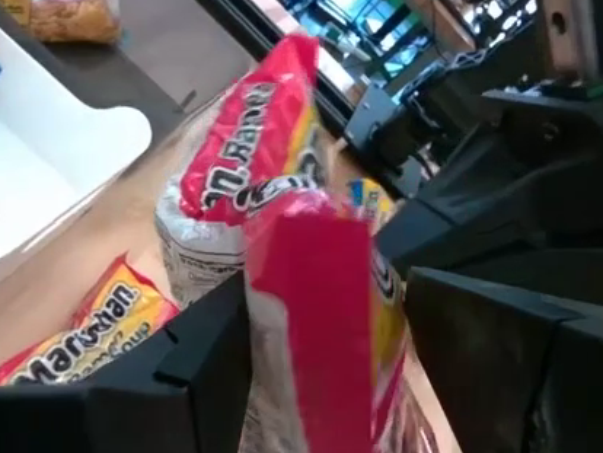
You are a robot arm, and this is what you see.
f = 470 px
Would telling the robot to swing its gripper leftward in the camera frame send it toward it or away from it, with respect to the packet @ (124, 312)?

toward it

If the camera swivels sideways, in which direction, right or left, is the packet @ (124, 312) lost before it is ever centred?

right

